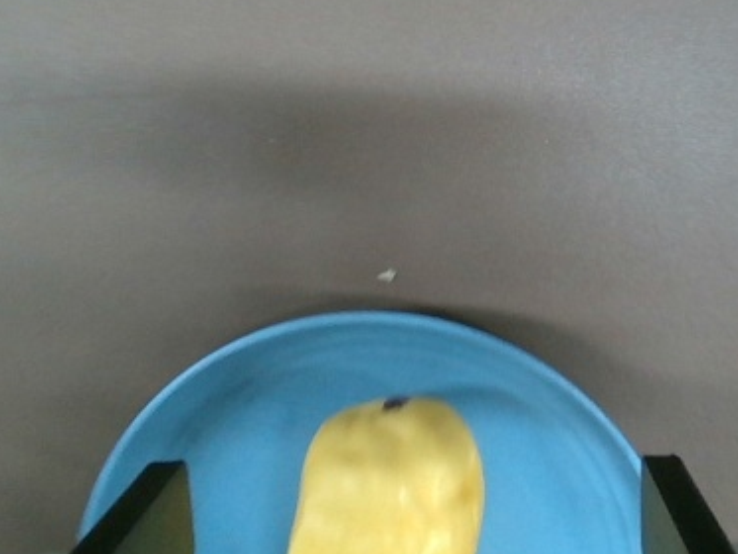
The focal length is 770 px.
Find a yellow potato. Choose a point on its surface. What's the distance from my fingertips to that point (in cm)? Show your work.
Where the fingertips would meet: at (417, 477), depth ~ 16.4 cm
Yellow potato: at (386, 533), depth ~ 21.2 cm
Forward = object depth - fingertip depth = 21.2 - 16.4 = 4.8 cm
Right of the fingertips ~ -1.2 cm
Down from the fingertips ~ 3.3 cm
Total distance = sqrt(forward**2 + right**2 + down**2) = sqrt(4.8**2 + (-1.2)**2 + 3.3**2) = 5.9 cm
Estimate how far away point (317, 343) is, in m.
0.249
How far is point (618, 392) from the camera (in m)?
0.259
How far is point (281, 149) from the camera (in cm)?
26.0
